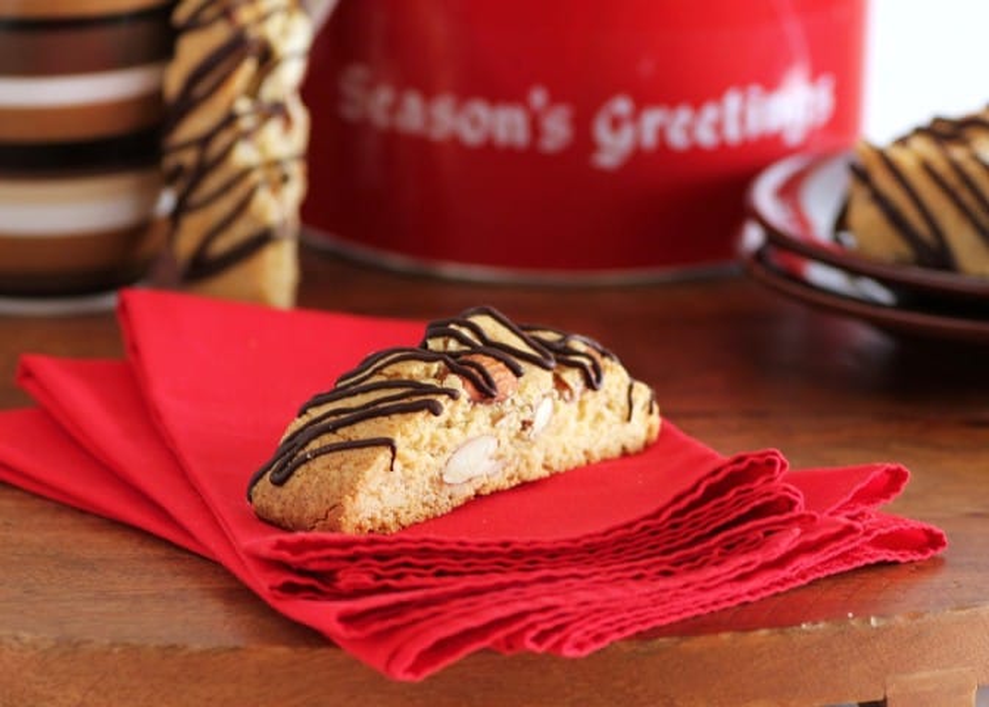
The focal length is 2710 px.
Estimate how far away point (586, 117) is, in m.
0.739
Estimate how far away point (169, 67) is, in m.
0.698
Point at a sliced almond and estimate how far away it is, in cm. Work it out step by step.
Position in the image: (473, 460)
Endpoints: (443, 479), (496, 444)
Size in the image = sqrt((496 - 443)^2 + (479 - 444)^2) = 64 px
Physical size ≈ 1.3 cm
Distance = focal length * physical size / size in the image = 2710 * 1.3 / 64 = 55.0 cm
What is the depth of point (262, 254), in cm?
69.7
